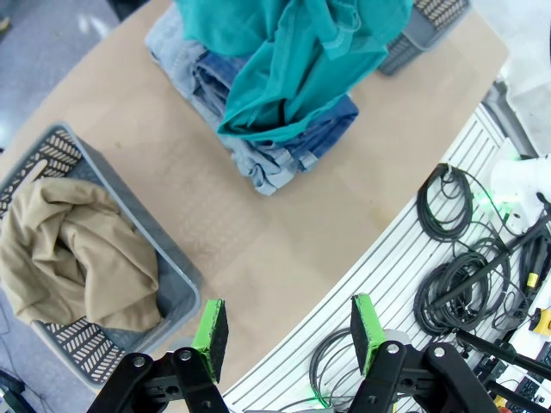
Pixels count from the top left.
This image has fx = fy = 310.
How far is pixel [32, 239] from where the picture was taken, in cm? A rough figure will do. Tell me briefly.
Its depth is about 33 cm.
Guess how far pixel [80, 68] is from the lens. Report lengths in cm. A rough figure will do. Tell me briefly.
The depth is 45 cm.
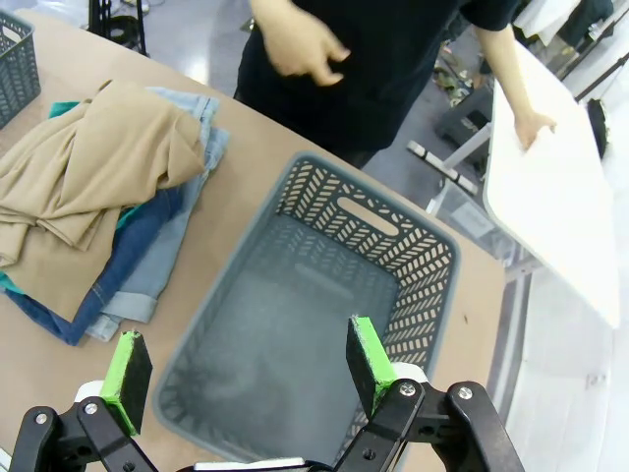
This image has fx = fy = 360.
How far is pixel [123, 282] from where the picture was taken, in cm? A rough figure will do. Tell me briefly.
Its depth is about 35 cm.
Guess how far pixel [64, 152] is from the lens. Report lengths in cm. A rough figure will do. Tell me briefly.
The depth is 28 cm.
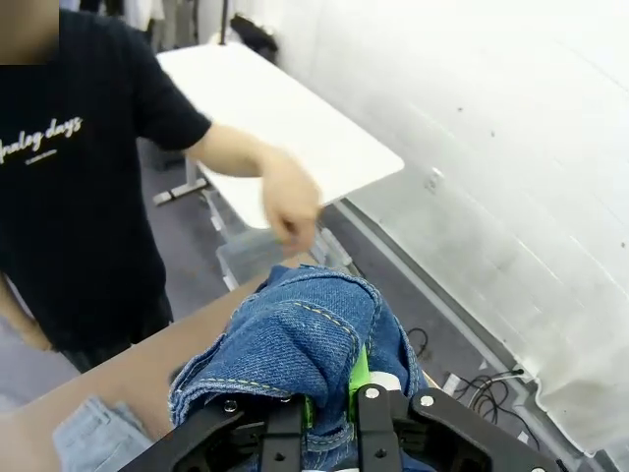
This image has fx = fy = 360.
How far is pixel [233, 271] from where the picture was taken, in cm? A rough figure will do. Tell me briefly.
Its depth is about 168 cm.
Guess how far pixel [284, 67] is from the lens. Report lengths in cm. A rough figure will do. Tell me briefly.
The depth is 216 cm.
